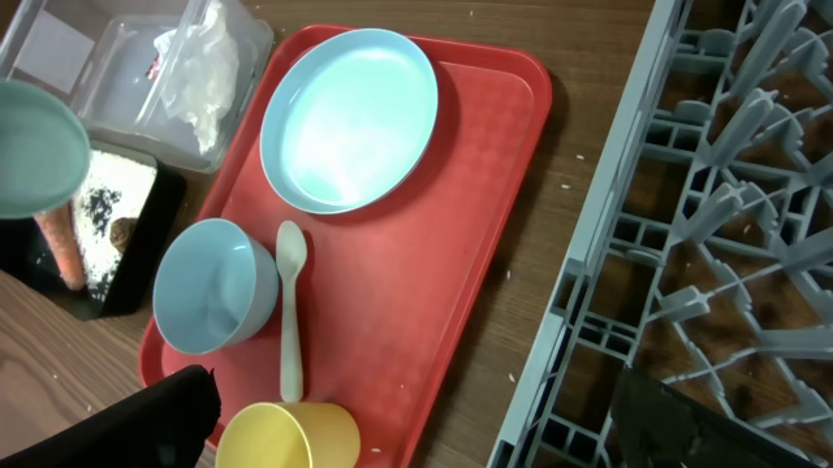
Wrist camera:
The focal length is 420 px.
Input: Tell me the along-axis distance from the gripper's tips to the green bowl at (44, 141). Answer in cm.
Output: 22.5 centimeters
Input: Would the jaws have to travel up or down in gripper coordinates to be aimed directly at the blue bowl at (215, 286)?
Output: down
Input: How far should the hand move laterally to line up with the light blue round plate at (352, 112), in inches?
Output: 2.4 inches to the left
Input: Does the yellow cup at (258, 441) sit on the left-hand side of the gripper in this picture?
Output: yes
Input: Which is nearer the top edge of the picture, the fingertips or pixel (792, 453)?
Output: the fingertips
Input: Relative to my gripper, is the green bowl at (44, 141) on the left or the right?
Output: left
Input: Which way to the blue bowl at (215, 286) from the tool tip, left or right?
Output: left
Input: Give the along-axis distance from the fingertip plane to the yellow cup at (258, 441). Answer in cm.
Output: 13.5 centimeters
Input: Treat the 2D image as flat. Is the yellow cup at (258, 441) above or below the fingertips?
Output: below
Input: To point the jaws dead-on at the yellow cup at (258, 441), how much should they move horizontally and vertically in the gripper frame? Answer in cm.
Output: 10.9 centimeters to the left, then 18.5 centimeters down
